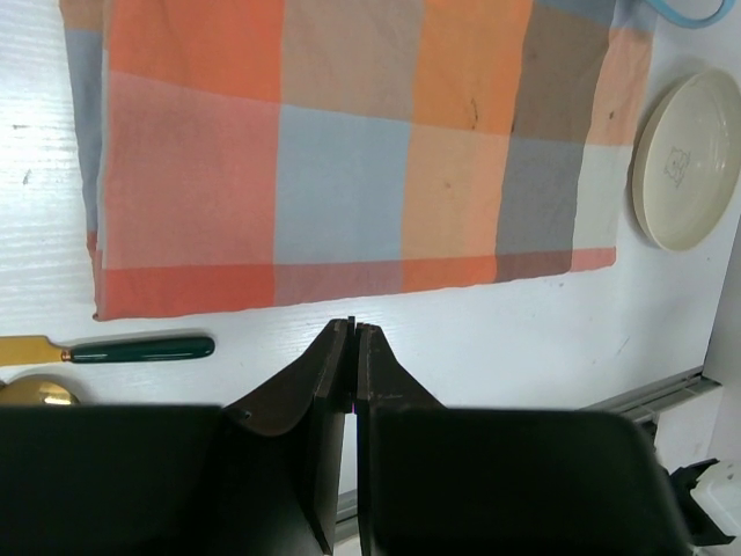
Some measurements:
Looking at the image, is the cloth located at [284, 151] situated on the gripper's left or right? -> Looks like left.
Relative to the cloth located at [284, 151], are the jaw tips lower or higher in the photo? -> The jaw tips are lower in the photo.
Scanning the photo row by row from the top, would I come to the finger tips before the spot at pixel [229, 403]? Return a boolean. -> True.
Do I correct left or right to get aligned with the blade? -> The blade? left.
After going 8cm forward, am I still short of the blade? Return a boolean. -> false
